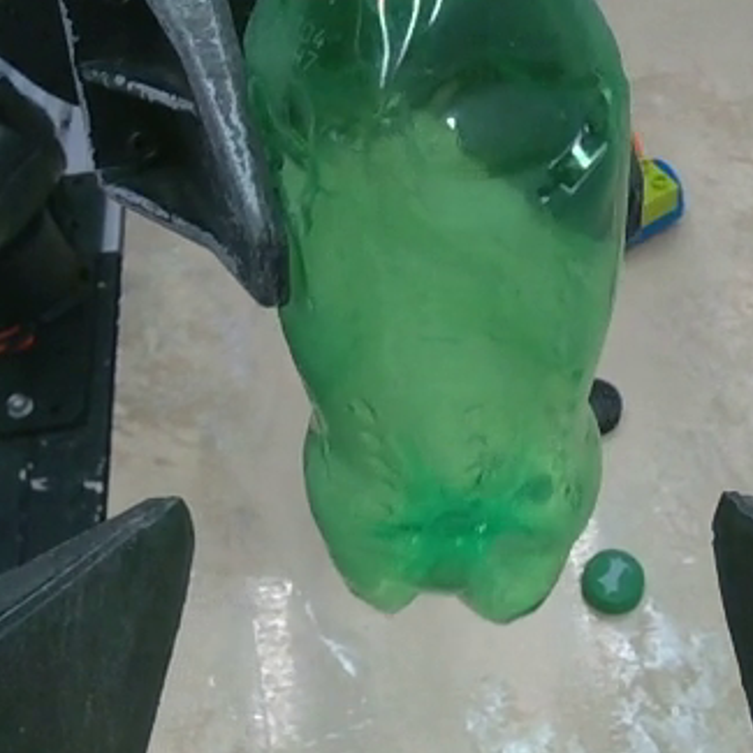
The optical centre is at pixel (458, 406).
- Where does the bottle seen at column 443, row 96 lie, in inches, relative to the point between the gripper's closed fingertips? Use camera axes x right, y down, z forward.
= (0.0, -2.3, -1.3)
